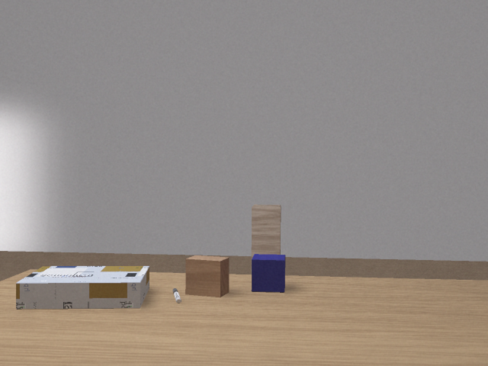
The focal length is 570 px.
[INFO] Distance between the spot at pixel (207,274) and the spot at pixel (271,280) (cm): 11.2 centimetres
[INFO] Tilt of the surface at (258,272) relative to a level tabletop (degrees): 90°
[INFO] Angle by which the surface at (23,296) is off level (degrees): 90°
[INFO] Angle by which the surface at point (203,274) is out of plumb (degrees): 0°
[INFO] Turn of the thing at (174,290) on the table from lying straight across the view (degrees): 79°
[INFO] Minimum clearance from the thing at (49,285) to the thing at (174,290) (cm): 4.2 centimetres
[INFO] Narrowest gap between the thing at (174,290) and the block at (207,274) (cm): 1.2 centimetres
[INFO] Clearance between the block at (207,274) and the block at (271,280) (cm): 3.8 centimetres
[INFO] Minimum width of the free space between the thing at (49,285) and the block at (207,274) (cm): 6.3 centimetres
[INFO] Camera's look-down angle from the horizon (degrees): 2°
